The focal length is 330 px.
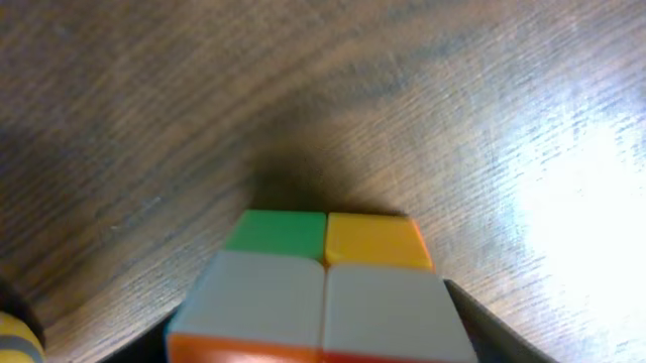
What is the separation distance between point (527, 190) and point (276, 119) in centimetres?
7.2

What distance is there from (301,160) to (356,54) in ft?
0.103

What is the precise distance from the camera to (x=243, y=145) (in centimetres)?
9.2

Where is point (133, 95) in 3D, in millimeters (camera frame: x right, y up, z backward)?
(-51, 23, -89)

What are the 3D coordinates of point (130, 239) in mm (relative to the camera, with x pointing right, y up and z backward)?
(-61, -19, -105)

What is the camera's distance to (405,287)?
69 mm

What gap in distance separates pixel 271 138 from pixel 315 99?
0.64 inches

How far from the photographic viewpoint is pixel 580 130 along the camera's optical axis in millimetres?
84

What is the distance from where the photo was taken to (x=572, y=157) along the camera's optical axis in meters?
0.086

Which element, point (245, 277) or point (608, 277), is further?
point (608, 277)

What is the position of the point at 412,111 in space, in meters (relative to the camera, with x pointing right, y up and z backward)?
(0.024, 0.018, -0.086)

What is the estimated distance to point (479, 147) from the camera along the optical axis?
8.7 cm

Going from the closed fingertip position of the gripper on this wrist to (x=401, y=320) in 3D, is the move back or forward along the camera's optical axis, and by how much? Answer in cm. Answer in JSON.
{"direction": "back", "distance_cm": 3.4}

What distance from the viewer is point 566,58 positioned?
0.079 metres

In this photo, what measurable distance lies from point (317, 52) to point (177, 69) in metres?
0.037

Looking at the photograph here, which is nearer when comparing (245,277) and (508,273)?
(245,277)

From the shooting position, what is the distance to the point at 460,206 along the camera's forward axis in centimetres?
9.3

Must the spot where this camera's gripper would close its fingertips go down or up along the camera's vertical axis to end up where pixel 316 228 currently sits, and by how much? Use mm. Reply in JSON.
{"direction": "up", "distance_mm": 22}

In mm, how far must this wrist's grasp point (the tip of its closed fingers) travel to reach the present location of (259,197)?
35

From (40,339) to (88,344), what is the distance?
1.9 cm

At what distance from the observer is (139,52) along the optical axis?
0.086m

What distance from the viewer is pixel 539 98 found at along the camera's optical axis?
82 mm

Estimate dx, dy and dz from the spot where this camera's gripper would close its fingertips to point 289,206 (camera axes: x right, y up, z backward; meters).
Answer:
(-0.009, 0.027, -0.002)

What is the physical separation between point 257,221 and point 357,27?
0.186 feet
